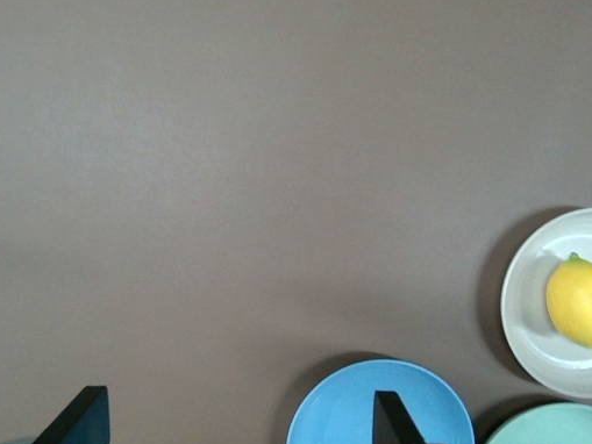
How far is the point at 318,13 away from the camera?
0.477 m

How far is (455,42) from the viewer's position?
490 mm

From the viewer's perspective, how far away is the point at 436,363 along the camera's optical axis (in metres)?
0.490

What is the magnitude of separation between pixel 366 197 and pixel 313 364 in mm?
187

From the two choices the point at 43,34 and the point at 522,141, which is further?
the point at 522,141

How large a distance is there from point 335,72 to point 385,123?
0.075 meters

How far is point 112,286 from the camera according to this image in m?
0.459

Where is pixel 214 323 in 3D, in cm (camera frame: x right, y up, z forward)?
(-8.6, -10.8, 46.8)

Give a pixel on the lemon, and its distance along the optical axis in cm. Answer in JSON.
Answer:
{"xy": [585, 300], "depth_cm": 44.4}

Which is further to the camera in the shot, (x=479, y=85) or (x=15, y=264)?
(x=479, y=85)

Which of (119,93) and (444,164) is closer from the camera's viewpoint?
(119,93)

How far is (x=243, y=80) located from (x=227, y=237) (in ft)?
0.536

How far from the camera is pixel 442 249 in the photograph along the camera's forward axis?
19.31 inches

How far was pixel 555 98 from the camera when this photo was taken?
1.642 ft

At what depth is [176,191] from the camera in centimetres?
46.4

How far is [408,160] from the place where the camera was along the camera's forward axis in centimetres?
48.6

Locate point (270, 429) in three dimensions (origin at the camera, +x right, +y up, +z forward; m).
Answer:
(-0.028, -0.224, 0.474)

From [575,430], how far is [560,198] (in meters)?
0.253
